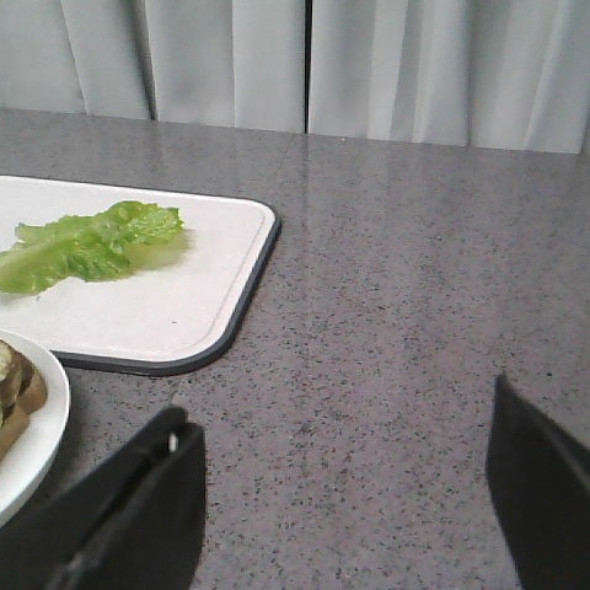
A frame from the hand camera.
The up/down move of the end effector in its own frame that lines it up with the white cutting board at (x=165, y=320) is 10.4 cm down.
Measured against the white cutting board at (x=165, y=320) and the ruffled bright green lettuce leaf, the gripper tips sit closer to the white cutting board.
